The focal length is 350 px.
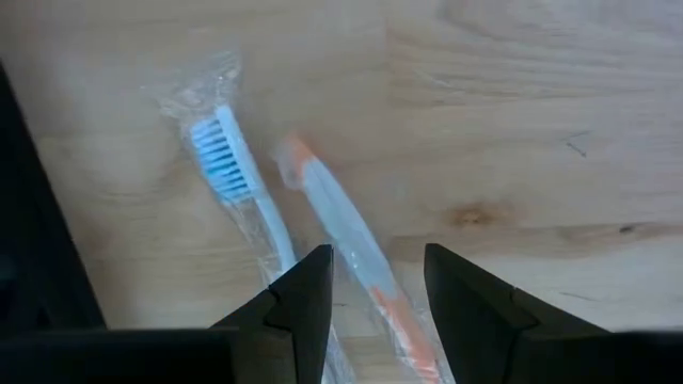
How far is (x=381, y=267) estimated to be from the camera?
13.6 centimetres

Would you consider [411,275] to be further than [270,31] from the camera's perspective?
Yes

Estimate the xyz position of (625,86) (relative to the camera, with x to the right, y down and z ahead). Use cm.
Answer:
(8.9, -3.4, 10.8)

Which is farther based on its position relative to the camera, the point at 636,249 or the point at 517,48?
the point at 636,249

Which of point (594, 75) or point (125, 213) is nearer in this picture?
point (594, 75)

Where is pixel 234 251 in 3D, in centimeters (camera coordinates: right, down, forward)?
(-4.4, 2.3, 13.9)

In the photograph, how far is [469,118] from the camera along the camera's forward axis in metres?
0.12

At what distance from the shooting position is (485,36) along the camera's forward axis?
0.348ft

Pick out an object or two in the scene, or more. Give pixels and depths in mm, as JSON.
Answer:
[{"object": "desk", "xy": [534, 128], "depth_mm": 115}]

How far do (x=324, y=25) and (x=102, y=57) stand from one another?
0.08 meters

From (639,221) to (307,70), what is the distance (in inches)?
5.10

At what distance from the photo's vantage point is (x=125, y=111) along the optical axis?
122mm

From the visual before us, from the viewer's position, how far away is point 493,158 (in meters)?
0.12

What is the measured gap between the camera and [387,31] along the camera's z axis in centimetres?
10.7

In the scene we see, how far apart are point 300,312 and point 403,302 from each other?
87 mm

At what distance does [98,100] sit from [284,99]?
0.07 metres

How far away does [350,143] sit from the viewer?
121 millimetres

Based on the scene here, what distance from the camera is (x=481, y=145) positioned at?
11.8 centimetres
